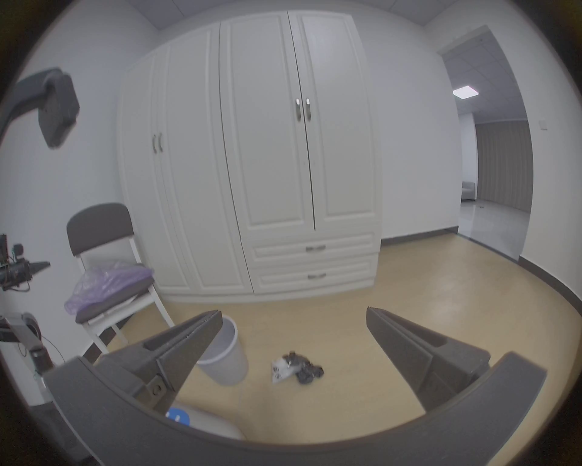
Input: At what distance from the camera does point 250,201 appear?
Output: 30.3 inches from the camera.
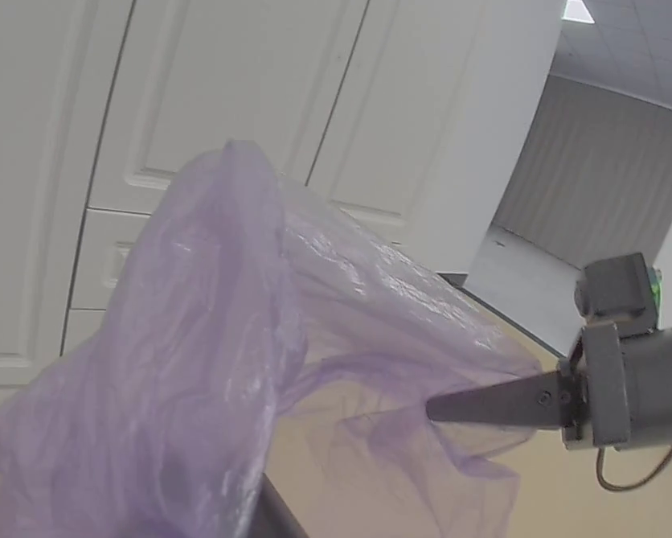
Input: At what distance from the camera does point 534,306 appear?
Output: 122.3 inches from the camera.
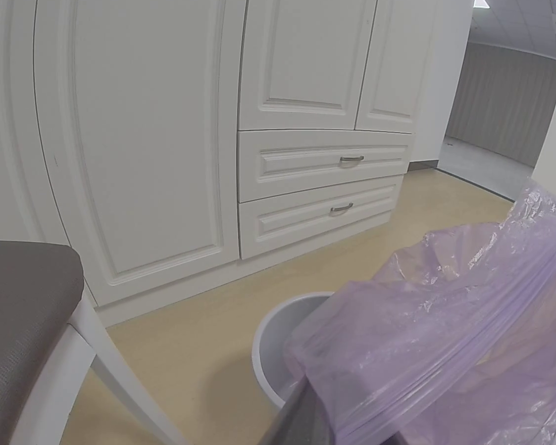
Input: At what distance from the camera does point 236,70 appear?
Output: 20.4 inches from the camera.
